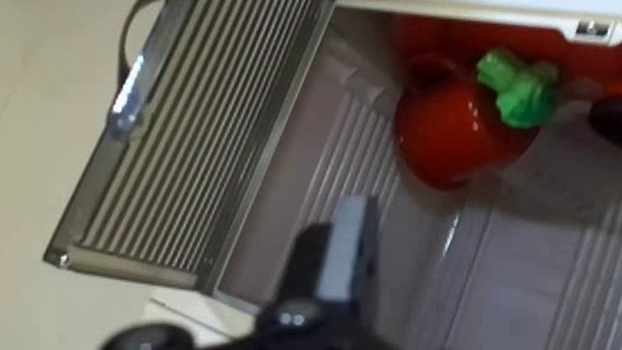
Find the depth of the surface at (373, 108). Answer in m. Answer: 0.663 m from the camera.
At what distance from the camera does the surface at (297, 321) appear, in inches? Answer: The depth is 4.5 in.
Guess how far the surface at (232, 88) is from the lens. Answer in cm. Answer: The depth is 46.6 cm.
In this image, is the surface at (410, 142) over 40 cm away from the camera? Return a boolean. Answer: true
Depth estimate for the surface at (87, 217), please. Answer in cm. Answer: The depth is 37.3 cm.
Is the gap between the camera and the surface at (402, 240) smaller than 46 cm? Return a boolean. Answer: false
